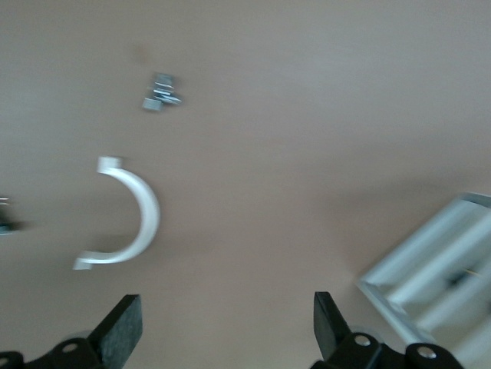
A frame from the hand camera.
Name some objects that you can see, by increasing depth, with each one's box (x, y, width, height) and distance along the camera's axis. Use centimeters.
1. small metal part: [143, 73, 39, 38], 46.0 cm
2. small metal part: [0, 197, 16, 38], 46.4 cm
3. white curved plastic handle: [73, 157, 87, 113], 49.1 cm

